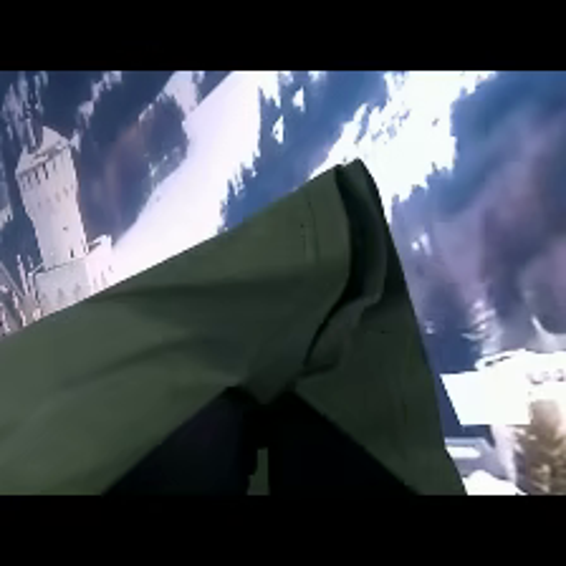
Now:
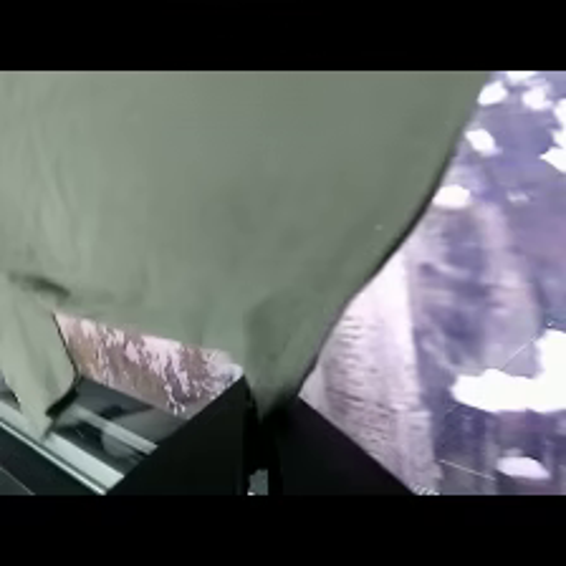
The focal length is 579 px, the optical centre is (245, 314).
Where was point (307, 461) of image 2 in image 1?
on the gripper
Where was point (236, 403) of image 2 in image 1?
on the gripper
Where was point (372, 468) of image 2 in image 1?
on the gripper
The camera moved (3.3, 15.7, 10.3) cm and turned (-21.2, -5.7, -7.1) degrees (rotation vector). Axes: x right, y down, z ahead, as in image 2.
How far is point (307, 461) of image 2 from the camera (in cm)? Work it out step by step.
Same point in image 1: it moves with the camera, so can't triangulate
Estimated depth ≈ 10.9 cm
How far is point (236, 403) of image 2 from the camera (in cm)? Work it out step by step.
Same point in image 1: it moves with the camera, so can't triangulate
Estimated depth ≈ 14.1 cm
